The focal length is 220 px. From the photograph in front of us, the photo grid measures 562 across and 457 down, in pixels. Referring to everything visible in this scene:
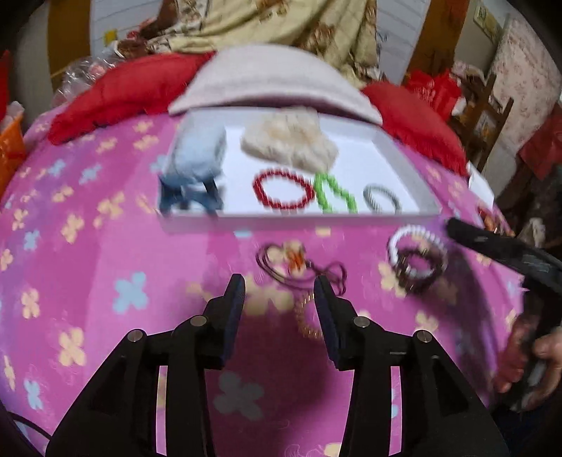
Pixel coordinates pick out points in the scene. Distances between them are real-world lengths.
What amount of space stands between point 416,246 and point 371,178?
119 millimetres

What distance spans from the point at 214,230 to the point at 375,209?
190 millimetres

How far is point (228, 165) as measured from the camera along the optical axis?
252 millimetres

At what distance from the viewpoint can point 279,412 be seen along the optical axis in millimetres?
114

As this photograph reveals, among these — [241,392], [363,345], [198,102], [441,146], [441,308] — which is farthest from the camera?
[441,146]

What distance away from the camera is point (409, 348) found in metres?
0.060

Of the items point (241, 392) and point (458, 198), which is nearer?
point (241, 392)

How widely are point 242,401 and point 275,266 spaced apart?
116mm

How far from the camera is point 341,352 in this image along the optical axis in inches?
2.53

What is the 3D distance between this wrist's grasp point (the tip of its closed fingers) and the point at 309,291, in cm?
5.6

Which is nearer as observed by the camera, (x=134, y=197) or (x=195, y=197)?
(x=195, y=197)

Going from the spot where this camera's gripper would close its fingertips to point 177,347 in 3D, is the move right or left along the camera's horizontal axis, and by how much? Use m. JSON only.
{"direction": "left", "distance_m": 0.033}

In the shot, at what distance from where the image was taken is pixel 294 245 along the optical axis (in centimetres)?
19.6

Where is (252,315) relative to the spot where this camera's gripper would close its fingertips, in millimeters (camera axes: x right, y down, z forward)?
(-19, 31, 27)

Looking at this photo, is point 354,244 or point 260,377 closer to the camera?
point 260,377

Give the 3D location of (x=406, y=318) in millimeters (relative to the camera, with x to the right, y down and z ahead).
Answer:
(126, 86, 172)

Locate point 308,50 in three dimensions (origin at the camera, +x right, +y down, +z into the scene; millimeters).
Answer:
(129, -756, 673)

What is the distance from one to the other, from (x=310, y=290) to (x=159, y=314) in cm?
12.6

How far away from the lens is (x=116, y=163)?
0.232 meters

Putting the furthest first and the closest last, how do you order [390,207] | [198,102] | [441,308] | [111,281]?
1. [198,102]
2. [390,207]
3. [441,308]
4. [111,281]

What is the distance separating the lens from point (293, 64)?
335 millimetres

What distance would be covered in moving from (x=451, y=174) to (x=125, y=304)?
2.122 ft

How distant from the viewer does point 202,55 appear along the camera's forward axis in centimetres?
33.8

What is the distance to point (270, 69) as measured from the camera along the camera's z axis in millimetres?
322

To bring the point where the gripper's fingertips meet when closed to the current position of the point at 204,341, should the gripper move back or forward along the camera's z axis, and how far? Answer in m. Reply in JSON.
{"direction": "back", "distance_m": 0.063}

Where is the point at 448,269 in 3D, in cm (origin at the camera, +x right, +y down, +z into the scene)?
(22.5, 5.2, 21.6)

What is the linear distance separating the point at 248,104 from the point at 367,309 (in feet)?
1.238
